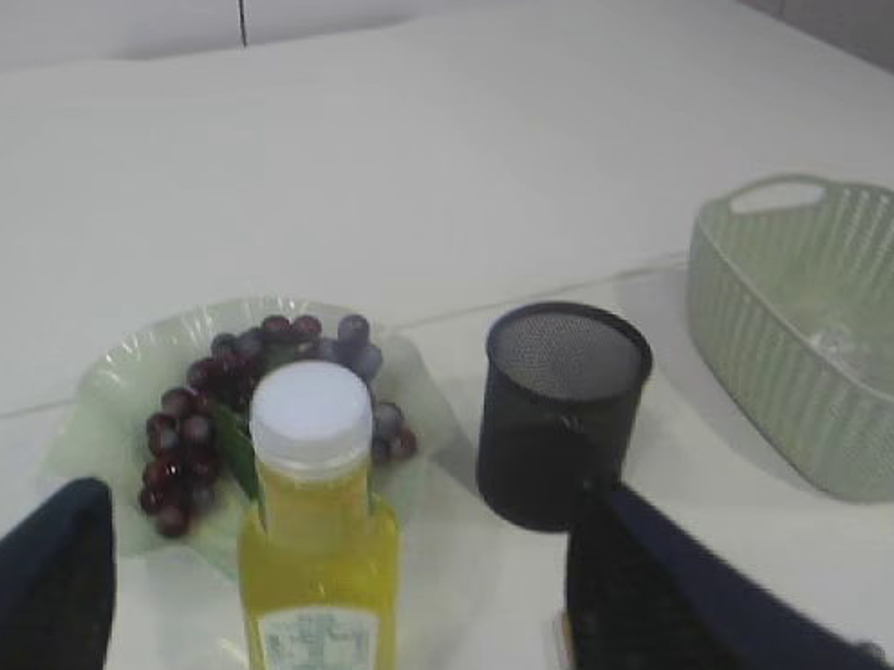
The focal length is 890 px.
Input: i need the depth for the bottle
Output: 0.302 meters.
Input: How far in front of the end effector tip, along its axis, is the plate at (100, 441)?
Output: 0.342 meters.
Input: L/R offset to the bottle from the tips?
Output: 0.006 meters left.
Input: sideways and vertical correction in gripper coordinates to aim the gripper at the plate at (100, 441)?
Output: 0.132 meters left, 0.182 meters down.
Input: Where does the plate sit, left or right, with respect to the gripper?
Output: Left.
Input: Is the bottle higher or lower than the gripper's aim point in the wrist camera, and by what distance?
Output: 0.110 meters down.
